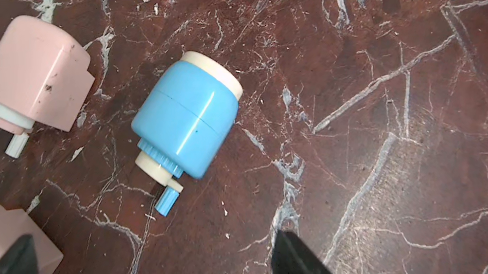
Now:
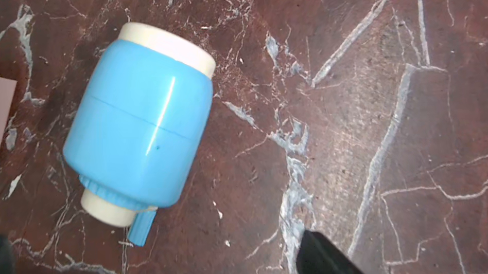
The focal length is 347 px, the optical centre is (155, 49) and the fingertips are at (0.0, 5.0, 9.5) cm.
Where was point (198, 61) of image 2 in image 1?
[233, 87]
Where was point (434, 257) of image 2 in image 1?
out of view
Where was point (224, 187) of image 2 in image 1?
[232, 193]
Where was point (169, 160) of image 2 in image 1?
[202, 143]
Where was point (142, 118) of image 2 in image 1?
[189, 110]
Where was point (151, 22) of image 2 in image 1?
[204, 54]
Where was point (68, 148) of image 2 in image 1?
[137, 120]
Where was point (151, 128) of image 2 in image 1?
[194, 118]
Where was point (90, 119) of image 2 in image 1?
[156, 103]
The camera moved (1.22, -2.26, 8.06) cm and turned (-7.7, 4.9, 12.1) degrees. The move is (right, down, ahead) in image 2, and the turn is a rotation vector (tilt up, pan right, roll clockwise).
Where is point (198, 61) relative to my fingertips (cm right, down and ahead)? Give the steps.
Match in image 1: (233, 87)
Lens distortion: small, but non-square pixels can throw off triangulation
Estimated depth ≈ 14.9 cm
Right of the camera = (x − centre x) × depth / focal length = (198 − 155) × 14.9 / 347 = 1.8 cm
Down from the camera = (y − centre y) × depth / focal length = (61 − 49) × 14.9 / 347 = 0.5 cm
From the fingertips = (right, down, depth) − fingertips = (1.8, 0.5, 14.9) − (0.0, 5.0, 9.5) = (1.8, -4.5, 5.4) cm
If I closed now, would that point be between the fingertips? no
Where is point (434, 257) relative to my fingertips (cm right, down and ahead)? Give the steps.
Match in image 1: out of view, so can't triangulate
Estimated depth ≈ 19.4 cm
Right of the camera ≈ 15.6 cm
Down from the camera ≈ 10.9 cm
From the fingertips = (right, down, depth) − fingertips = (15.6, 10.9, 19.4) − (0.0, 5.0, 9.5) = (15.6, 5.9, 9.9) cm
If I closed now, would that point be between the fingertips? no
